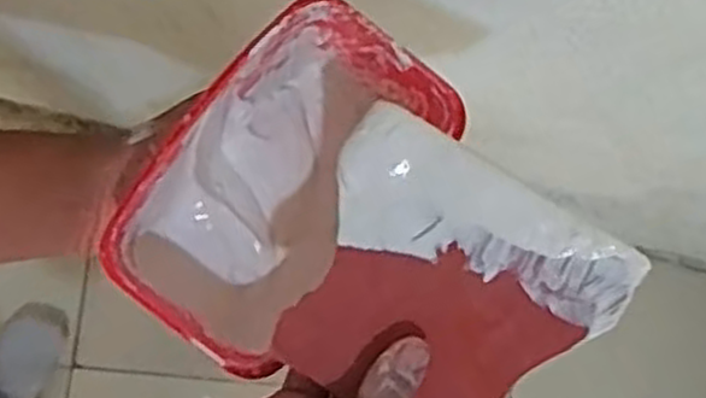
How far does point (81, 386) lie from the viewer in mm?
1251

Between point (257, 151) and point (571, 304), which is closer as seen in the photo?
point (571, 304)

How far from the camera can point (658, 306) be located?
4.120 ft

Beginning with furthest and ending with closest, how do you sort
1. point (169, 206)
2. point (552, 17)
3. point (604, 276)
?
1. point (552, 17)
2. point (169, 206)
3. point (604, 276)

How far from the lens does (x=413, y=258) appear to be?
0.36 m

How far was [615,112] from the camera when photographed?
2.445 feet

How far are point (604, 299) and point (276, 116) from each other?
0.657 ft

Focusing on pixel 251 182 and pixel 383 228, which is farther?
pixel 251 182

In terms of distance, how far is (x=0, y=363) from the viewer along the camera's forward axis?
1.26 metres

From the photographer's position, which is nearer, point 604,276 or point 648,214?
point 604,276

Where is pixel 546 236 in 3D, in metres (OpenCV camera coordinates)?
(0.075, 0.015, 0.347)

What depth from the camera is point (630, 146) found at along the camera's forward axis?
81.3 cm

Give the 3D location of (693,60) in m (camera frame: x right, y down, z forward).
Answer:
(0.238, -0.096, 0.627)

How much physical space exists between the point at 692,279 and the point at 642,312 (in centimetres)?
8.2

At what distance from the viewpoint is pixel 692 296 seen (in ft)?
4.08

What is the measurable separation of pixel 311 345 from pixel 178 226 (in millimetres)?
115

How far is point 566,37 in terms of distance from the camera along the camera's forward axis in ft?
2.10

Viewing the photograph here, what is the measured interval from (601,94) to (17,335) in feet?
2.98

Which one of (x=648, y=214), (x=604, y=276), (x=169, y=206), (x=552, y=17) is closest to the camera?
(x=604, y=276)

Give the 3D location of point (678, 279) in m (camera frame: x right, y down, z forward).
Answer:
(0.458, 0.112, 1.261)

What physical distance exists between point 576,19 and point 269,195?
10.48 inches

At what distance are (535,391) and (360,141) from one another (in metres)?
0.99

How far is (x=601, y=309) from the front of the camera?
0.34 m
